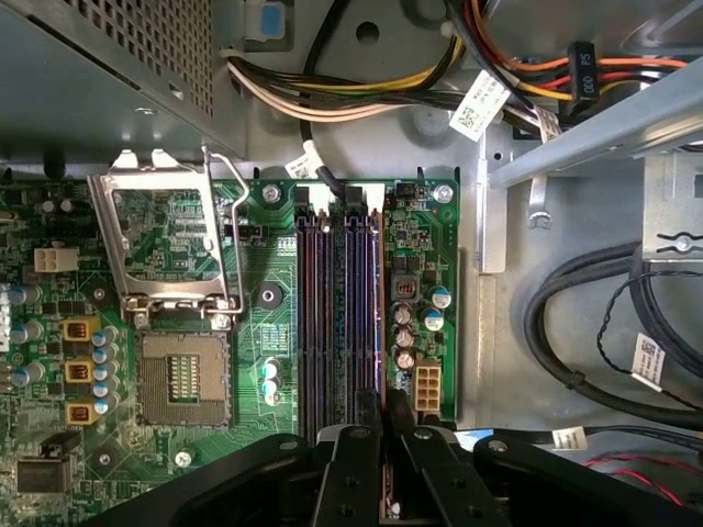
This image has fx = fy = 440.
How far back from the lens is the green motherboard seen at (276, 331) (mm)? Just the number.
188
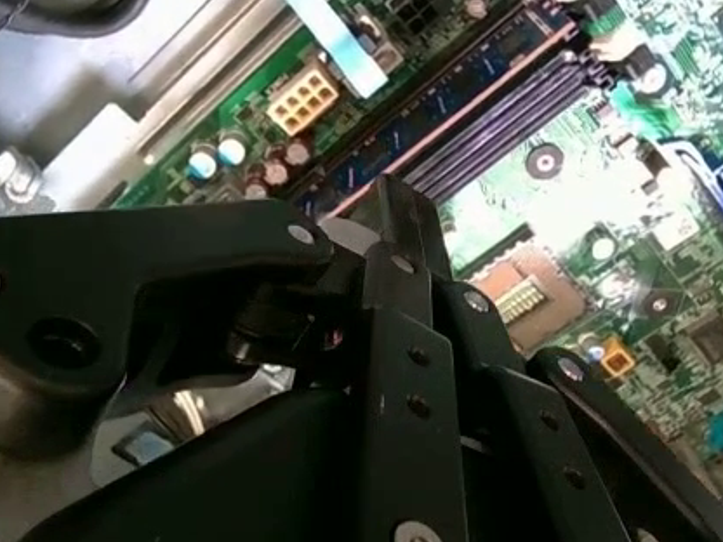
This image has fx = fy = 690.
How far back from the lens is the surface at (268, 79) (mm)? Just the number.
195
